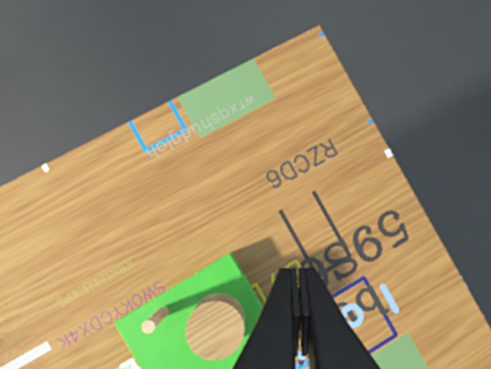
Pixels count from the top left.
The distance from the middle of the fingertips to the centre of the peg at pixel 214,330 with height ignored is 6.0 centimeters.
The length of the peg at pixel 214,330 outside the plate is 3.0 centimeters.
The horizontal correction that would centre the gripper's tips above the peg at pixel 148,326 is 8.8 centimeters.
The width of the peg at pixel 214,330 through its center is 3.8 centimeters.
